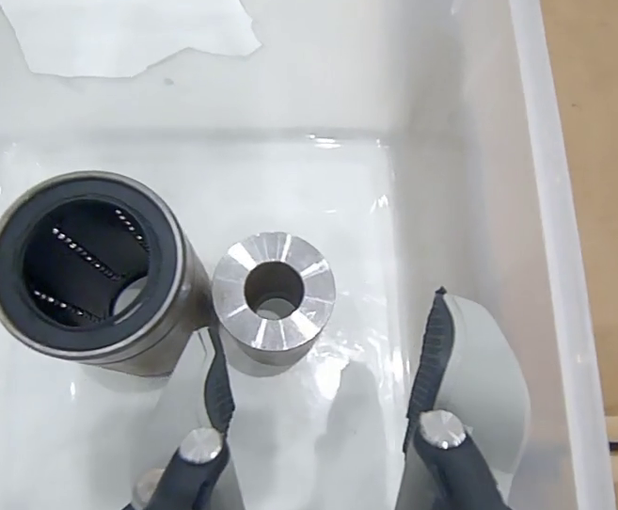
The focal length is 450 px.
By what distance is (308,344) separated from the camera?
0.147 m

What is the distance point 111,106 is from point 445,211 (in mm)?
140

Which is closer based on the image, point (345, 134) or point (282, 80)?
point (282, 80)

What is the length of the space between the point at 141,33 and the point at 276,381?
0.435ft

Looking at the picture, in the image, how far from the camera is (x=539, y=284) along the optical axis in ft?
0.337

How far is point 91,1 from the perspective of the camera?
0.151 m

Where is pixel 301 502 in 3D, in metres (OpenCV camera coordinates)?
(-0.005, 0.099, 0.167)

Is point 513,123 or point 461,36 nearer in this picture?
point 513,123

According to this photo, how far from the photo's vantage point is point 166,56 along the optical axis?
173mm

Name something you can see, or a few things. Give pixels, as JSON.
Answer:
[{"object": "clear bin", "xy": [533, 163]}]

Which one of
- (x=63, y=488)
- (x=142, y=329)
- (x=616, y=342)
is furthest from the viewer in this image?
(x=616, y=342)

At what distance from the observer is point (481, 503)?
0.067 metres

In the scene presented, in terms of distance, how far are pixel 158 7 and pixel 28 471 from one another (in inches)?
6.77

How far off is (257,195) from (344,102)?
5.4 cm

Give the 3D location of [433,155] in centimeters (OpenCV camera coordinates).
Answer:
(4.7, -3.8, 17.6)

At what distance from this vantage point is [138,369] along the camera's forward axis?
0.481 feet

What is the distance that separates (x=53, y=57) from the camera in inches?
6.74

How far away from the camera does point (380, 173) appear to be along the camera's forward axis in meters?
0.212
